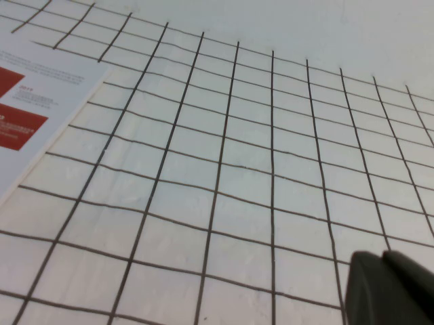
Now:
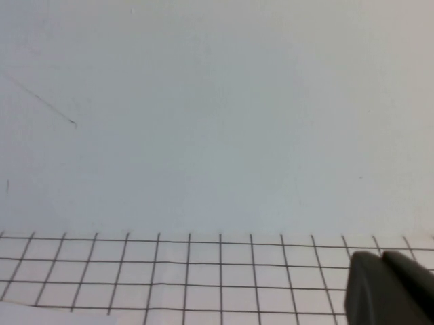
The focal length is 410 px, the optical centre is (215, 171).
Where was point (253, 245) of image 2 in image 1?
[274, 58]
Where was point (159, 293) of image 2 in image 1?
[161, 64]
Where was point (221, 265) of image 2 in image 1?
[235, 63]
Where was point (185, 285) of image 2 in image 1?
[192, 67]
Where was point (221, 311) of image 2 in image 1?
[230, 95]
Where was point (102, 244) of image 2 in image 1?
[99, 12]
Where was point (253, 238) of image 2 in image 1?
[274, 53]
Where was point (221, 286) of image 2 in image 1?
[232, 79]
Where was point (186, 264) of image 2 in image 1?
[196, 53]
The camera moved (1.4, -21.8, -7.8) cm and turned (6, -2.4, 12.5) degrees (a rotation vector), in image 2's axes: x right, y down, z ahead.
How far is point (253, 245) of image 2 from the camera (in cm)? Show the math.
In image 1: (274, 58)
Lens distortion: small
Without the rotation = (274, 58) rotated by (-6, 2.4, -12.5) degrees = (269, 91)
Shift in y = 91 - 245 = -154 px
Pixels from centre = 91 - 171 = -80 px
Depth = (focal length × move down - pixels from centre × move ahead) / shift = (410 × (-21.8) - (-80) × (-7.8)) / (-154) = (-8938 - 624) / (-154) = -9562 / (-154) = 62.1 cm
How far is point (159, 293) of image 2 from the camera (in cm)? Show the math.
In image 1: (161, 64)
Lens distortion: small
Without the rotation = (161, 64) rotated by (-6, 2.4, -12.5) degrees = (162, 121)
Shift in y = 121 - 293 = -172 px
Pixels from centre = 121 - 171 = -50 px
Depth = (focal length × move down - pixels from centre × move ahead) / shift = (410 × (-21.8) - (-50) × (-7.8)) / (-172) = (-8938 - 390) / (-172) = -9328 / (-172) = 54.2 cm
